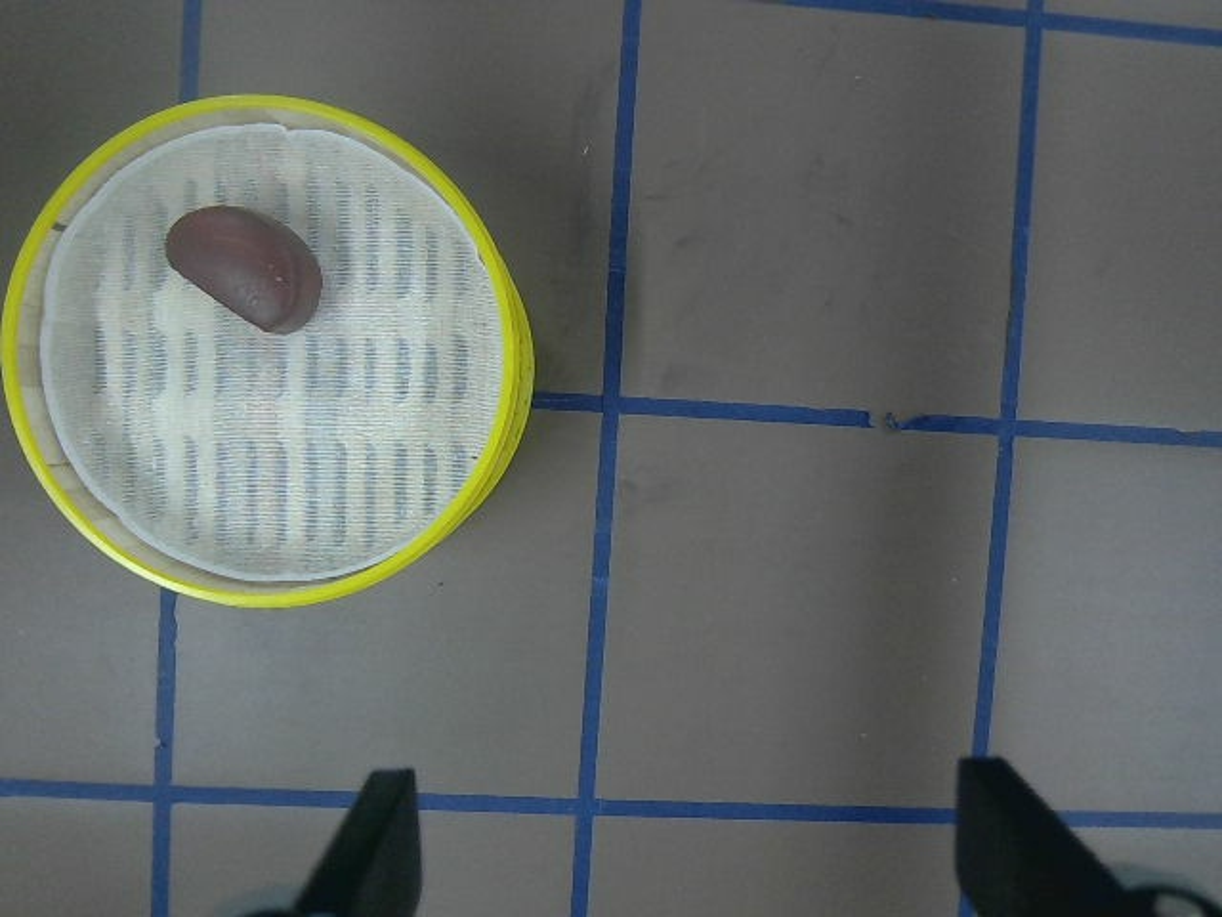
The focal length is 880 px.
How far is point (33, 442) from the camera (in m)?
0.374
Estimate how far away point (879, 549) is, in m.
0.528
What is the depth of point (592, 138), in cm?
50.2
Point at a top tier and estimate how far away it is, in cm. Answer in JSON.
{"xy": [382, 421], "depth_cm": 41.8}
